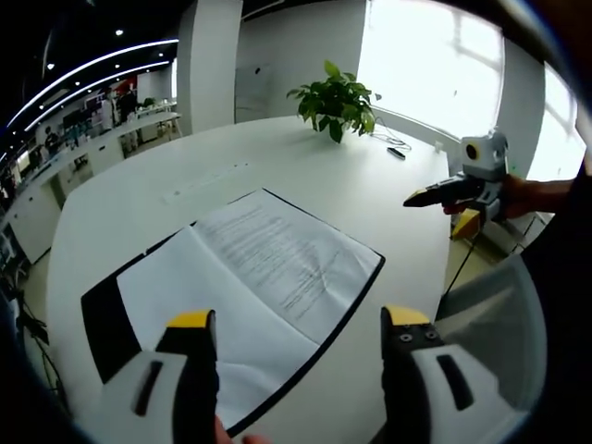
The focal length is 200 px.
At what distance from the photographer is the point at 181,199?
1.329ft

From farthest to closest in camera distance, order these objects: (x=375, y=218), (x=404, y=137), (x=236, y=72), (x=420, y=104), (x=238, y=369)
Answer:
(x=236, y=72), (x=420, y=104), (x=404, y=137), (x=375, y=218), (x=238, y=369)

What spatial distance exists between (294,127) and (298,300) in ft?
3.36

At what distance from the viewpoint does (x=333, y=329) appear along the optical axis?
0.21 m

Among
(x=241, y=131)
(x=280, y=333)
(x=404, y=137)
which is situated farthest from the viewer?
(x=404, y=137)

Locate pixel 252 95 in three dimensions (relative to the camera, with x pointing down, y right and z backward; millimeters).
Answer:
(-2173, -793, -2768)

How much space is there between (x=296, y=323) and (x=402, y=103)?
246.9 centimetres

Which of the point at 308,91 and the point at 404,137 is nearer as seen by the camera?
the point at 308,91

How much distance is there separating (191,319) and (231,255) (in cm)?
20.9

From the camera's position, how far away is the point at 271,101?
2679 mm

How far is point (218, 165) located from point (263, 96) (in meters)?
2.86

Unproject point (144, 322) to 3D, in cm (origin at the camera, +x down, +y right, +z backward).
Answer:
(13.9, -21.3, -18.0)

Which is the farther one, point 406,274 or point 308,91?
point 308,91

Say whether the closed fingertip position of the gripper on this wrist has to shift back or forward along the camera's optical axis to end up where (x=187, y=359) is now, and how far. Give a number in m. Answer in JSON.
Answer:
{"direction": "back", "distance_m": 0.065}

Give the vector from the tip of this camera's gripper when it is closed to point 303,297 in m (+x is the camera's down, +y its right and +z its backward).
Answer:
(0.041, 0.004, -0.129)

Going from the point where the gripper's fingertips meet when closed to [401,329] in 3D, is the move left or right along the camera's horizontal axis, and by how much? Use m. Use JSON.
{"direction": "right", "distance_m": 0.046}

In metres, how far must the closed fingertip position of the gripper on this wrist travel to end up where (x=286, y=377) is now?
0.12

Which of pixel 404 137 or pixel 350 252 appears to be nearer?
pixel 350 252

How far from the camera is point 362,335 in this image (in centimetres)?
21.4

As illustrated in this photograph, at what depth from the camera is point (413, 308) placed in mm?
243

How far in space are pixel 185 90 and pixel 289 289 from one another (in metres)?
2.91

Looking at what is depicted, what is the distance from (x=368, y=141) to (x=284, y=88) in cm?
224.7

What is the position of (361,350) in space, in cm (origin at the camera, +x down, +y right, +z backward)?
(16.1, 7.9, -19.8)

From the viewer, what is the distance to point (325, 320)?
221mm

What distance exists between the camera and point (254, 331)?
0.20 metres

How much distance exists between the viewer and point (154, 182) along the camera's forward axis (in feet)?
1.51

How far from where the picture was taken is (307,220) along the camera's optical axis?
1.214ft
